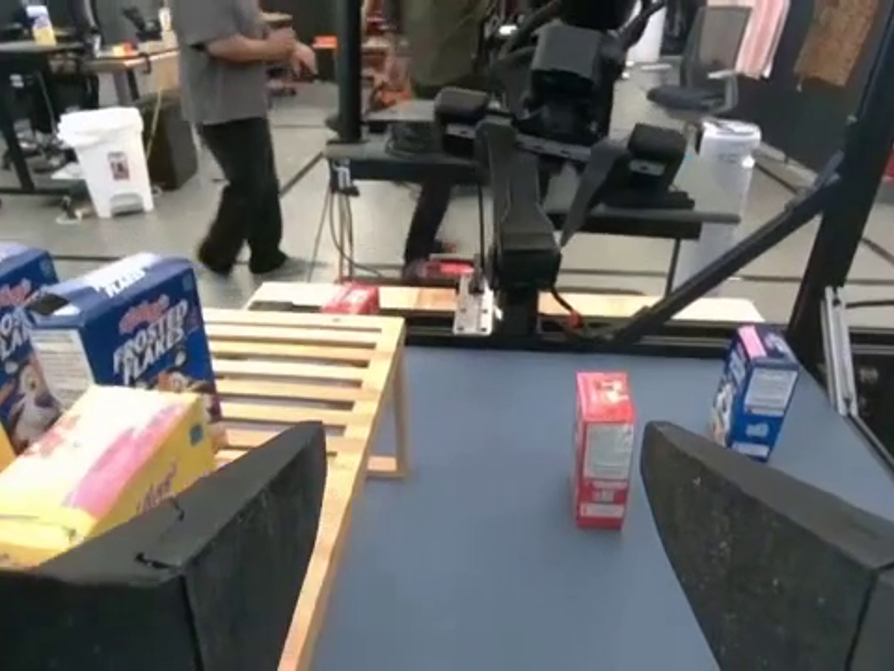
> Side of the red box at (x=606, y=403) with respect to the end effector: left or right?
right
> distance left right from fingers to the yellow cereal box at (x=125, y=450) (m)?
left 0.103 m
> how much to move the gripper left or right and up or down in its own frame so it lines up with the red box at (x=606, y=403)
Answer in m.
right 0.129 m, then down 0.156 m
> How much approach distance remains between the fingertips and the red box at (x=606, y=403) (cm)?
34.2 cm
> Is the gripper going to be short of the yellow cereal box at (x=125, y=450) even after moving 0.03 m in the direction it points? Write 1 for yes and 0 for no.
1
